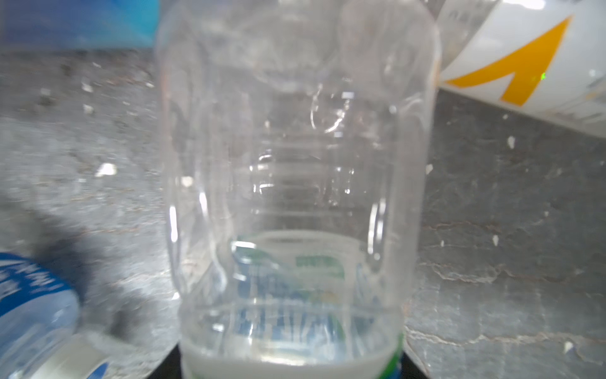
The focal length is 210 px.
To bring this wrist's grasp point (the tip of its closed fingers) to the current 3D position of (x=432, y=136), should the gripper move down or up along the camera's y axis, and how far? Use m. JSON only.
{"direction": "up", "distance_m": 0.081}

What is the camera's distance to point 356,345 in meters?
0.075

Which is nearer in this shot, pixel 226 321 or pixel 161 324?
pixel 226 321

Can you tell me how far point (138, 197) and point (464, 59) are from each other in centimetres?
18.8

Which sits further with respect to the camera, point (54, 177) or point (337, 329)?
point (54, 177)

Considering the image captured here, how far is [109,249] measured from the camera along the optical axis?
144mm

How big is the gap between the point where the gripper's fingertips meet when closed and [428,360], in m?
0.114

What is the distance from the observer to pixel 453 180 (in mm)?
132

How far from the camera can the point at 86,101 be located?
0.453ft

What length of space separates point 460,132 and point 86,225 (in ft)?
0.818

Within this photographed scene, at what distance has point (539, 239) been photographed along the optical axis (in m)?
0.133

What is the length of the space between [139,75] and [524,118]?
0.239m

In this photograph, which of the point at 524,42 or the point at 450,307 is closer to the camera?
the point at 524,42

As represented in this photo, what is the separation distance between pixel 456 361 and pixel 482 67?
6.47 inches

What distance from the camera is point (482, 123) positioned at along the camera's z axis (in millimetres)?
129

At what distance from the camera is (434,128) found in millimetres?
131

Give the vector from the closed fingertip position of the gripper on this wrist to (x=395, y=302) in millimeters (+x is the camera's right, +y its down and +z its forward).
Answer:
(66, 18, 42)

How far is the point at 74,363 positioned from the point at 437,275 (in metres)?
0.214

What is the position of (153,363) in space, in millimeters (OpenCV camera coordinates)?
(-96, 113, 148)

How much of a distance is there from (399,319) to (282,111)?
0.146 m

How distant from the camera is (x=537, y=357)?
13.7cm

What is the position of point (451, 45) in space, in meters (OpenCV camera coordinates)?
(0.064, -0.054, 0.085)

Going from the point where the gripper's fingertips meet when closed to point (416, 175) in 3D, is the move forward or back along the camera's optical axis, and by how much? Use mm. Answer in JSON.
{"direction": "forward", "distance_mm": 38}

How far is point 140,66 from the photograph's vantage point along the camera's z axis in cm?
13.5

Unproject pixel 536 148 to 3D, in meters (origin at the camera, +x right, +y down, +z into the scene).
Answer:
(0.149, -0.024, 0.129)
